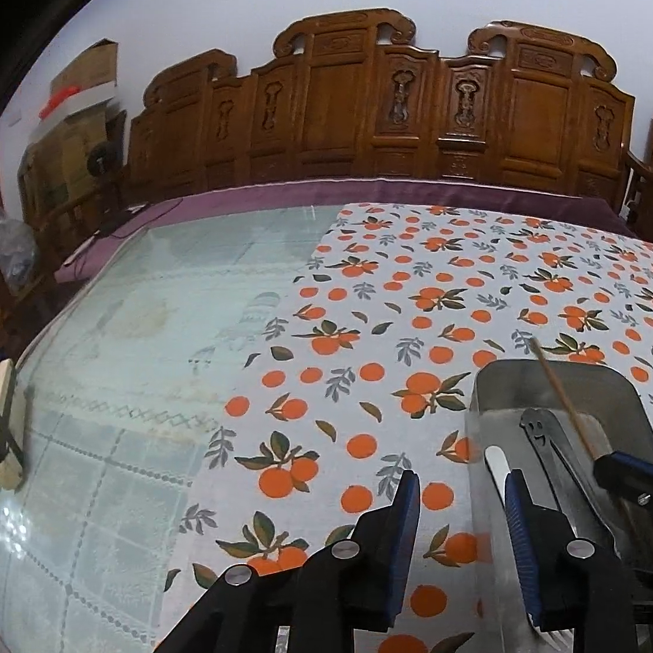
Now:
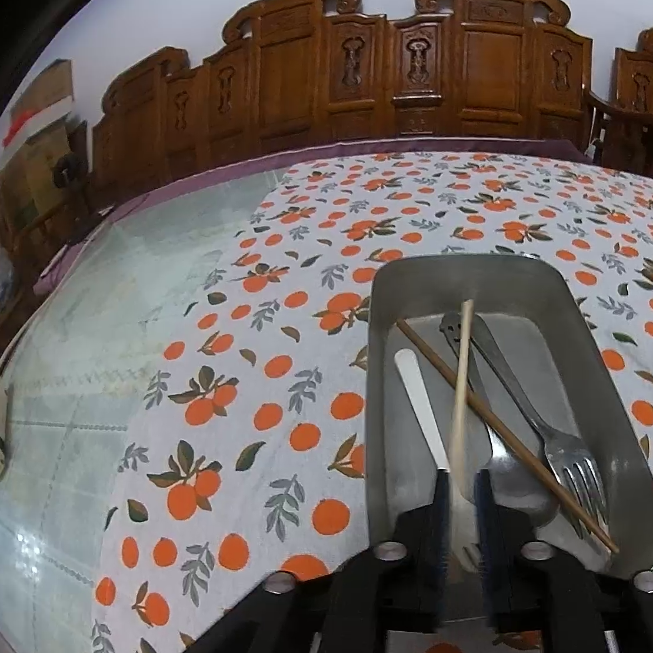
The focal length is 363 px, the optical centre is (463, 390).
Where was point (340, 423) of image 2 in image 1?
[433, 513]
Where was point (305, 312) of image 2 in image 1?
[383, 389]
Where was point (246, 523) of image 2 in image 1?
hidden
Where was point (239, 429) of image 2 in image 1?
[326, 509]
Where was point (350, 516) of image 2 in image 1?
[447, 602]
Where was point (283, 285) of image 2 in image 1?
[356, 352]
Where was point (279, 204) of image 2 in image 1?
[337, 250]
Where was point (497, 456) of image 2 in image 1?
hidden
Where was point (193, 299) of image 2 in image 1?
[253, 348]
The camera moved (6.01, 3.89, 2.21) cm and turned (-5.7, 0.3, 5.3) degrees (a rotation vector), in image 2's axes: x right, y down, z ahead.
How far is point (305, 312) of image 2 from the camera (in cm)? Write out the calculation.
In image 1: (383, 389)
Lens distortion: too large to triangulate
Estimated depth ≈ 26.8 cm
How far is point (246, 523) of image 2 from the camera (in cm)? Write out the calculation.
In image 1: hidden, so can't triangulate
Estimated depth ≈ 16.7 cm
